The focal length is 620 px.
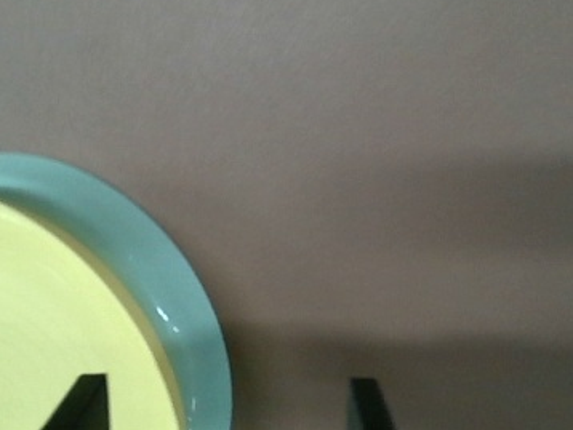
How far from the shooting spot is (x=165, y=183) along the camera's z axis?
0.749 ft

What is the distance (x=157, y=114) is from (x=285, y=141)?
0.160 ft

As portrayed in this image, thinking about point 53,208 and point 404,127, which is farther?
point 53,208

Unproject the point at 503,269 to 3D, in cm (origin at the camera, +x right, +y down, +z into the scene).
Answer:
(7.1, 1.8, 20.5)

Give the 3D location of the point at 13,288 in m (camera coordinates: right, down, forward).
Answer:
(-0.106, 0.028, 0.238)

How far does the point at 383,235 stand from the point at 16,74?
15.2 centimetres

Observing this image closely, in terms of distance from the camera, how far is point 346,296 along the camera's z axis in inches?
8.68

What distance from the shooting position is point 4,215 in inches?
8.92

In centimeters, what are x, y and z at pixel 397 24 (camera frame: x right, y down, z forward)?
(3.6, -6.2, 19.8)

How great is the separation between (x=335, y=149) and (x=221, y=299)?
71 mm

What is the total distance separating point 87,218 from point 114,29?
0.07 meters

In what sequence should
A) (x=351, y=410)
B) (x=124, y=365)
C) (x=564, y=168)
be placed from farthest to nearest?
1. (x=124, y=365)
2. (x=564, y=168)
3. (x=351, y=410)

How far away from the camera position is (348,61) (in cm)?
20.4

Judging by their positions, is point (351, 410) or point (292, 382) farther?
point (292, 382)

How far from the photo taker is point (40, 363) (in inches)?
9.54

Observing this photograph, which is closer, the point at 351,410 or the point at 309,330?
the point at 351,410

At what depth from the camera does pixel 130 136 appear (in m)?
0.23

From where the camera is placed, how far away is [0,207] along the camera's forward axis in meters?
0.23

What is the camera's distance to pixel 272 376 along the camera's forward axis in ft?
0.77

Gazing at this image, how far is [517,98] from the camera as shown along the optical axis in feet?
0.64

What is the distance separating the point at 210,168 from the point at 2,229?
8.4cm

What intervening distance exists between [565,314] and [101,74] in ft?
0.60

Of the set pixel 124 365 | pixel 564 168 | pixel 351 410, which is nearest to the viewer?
pixel 351 410
